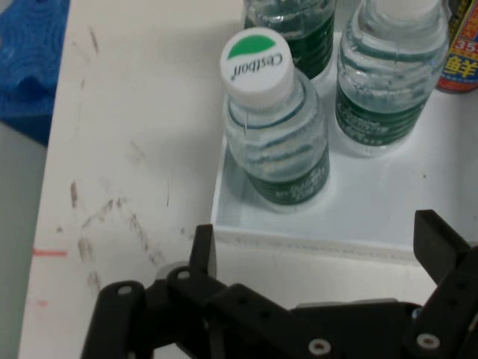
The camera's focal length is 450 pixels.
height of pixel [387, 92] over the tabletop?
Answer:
~12.5 centimeters
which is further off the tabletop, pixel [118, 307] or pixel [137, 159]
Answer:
pixel [118, 307]
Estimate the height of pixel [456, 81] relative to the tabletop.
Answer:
~2.0 centimeters
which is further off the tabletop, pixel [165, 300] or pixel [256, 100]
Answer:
pixel [165, 300]
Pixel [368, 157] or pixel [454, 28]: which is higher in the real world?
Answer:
pixel [454, 28]
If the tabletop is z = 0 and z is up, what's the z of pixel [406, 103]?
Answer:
~11.0 centimeters
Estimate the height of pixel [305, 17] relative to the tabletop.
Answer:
~12.2 centimeters
